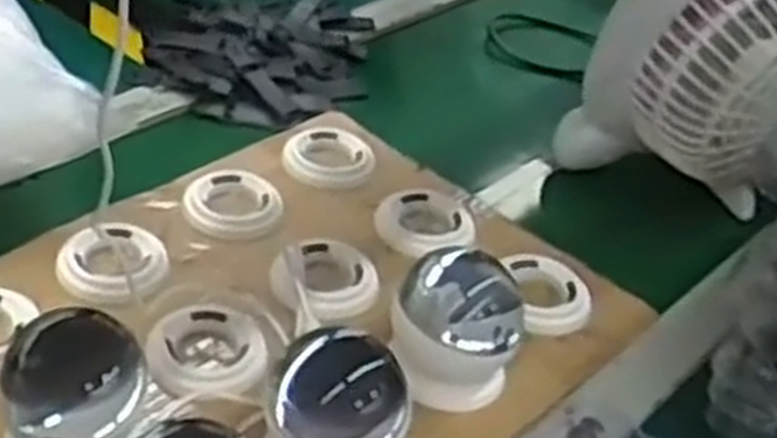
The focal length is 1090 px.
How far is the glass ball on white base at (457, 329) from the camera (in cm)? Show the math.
Edges: (456, 246), (456, 413)
Real span ≈ 9.9 cm
Apparent span = 413 − 246 = 167 px
Depth = focal length × real span ÷ apparent span = 1090 × 9.9 ÷ 167 = 64.6 cm
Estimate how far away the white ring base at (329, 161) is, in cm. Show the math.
Edges: (281, 158), (375, 158)
Real span ≈ 7.3 cm
Apparent span = 375 − 281 = 94 px
Depth = focal length × real span ÷ apparent span = 1090 × 7.3 ÷ 94 = 84.6 cm
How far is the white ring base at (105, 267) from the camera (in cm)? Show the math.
Edges: (54, 263), (170, 263)
Real span ≈ 7.6 cm
Apparent span = 170 − 54 = 116 px
Depth = focal length × real span ÷ apparent span = 1090 × 7.6 ÷ 116 = 71.4 cm
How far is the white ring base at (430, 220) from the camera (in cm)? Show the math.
Edges: (374, 225), (475, 225)
Real span ≈ 7.5 cm
Apparent span = 475 − 374 = 101 px
Depth = focal length × real span ÷ apparent span = 1090 × 7.5 ÷ 101 = 80.9 cm
